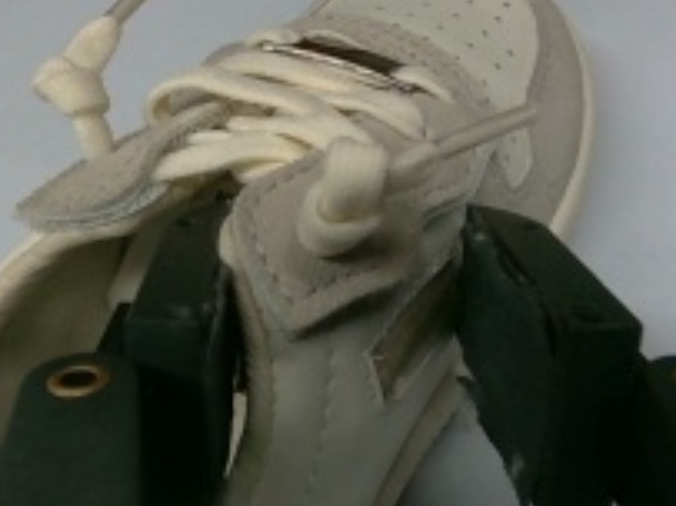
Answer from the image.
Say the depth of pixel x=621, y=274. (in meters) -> about 0.144 meters
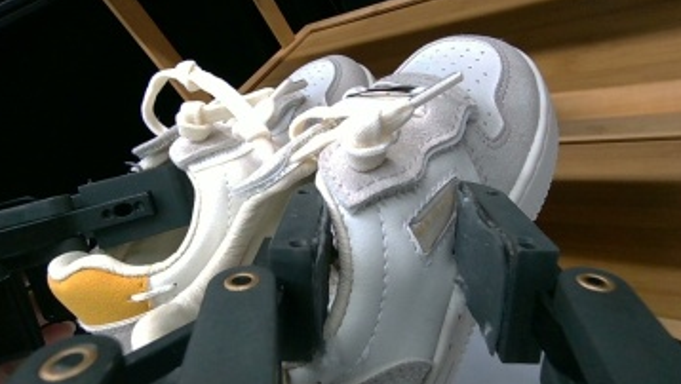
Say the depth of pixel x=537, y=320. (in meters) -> about 0.071 meters
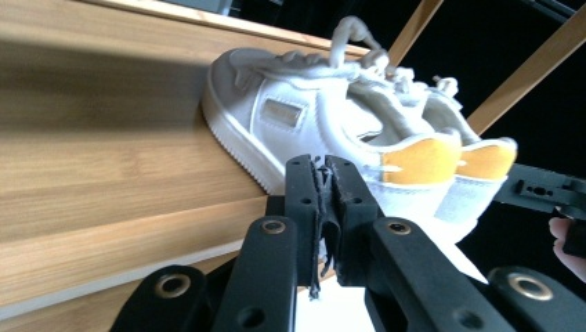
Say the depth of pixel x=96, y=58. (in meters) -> about 0.178 meters
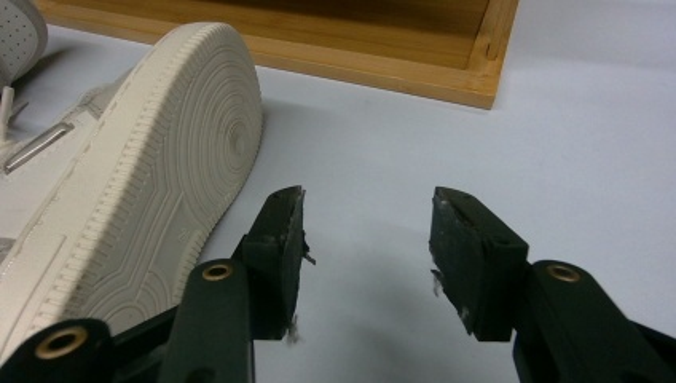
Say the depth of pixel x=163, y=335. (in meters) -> about 0.066 meters
